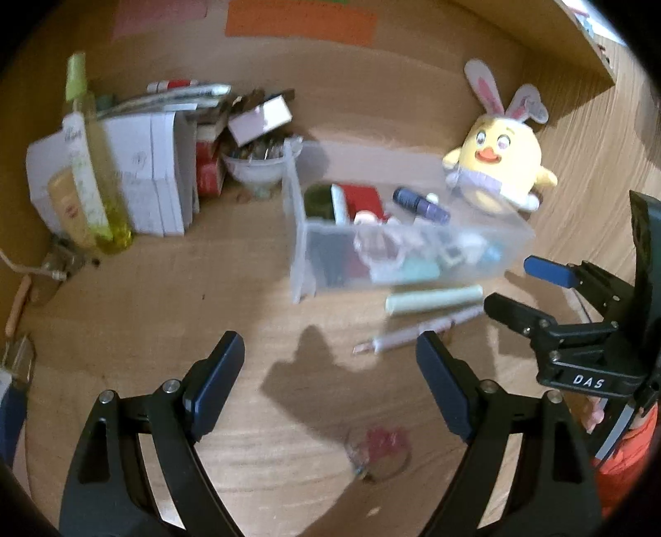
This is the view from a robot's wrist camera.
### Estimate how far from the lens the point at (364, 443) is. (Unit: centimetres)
roughly 13.1 centimetres

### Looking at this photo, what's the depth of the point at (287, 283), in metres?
roughly 0.216 metres

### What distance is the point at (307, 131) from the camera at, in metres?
roughly 0.346 metres

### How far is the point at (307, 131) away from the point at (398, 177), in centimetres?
roughly 15.7 centimetres

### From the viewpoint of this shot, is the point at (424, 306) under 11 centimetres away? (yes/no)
no

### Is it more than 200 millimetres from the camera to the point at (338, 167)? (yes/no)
yes

